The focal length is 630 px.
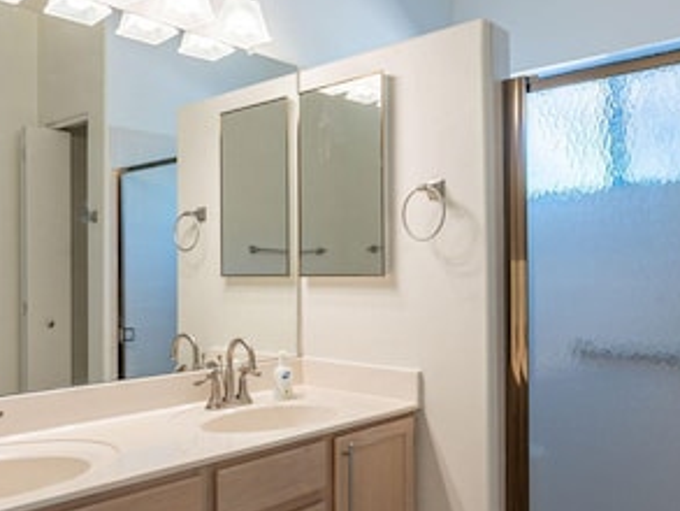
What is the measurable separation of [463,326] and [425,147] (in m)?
0.63

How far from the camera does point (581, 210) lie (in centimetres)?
192

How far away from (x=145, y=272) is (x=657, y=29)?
2324 mm

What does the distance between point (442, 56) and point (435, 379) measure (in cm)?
110

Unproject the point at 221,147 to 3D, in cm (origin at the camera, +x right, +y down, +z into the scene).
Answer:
(-43, -40, 243)

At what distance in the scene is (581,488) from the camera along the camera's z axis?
191 cm

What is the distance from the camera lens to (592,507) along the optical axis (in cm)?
189

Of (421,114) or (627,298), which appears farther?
(421,114)

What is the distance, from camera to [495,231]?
201 cm

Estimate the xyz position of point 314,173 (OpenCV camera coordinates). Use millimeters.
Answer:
(-83, -322, 2501)

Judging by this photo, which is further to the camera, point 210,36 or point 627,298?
point 210,36

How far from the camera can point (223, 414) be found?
2.10 metres

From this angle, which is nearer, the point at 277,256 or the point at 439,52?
the point at 439,52

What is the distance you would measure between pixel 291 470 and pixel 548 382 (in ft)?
2.87

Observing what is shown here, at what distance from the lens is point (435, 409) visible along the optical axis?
83.6 inches

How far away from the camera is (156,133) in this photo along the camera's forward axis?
2.24 m

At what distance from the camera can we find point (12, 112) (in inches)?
74.1

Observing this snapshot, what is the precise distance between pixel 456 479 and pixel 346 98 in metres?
1.43

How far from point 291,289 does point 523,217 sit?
99 cm

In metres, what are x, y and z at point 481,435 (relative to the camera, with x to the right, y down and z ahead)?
(0.47, 0.59, 1.99)

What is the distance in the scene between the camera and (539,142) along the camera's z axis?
79.7 inches
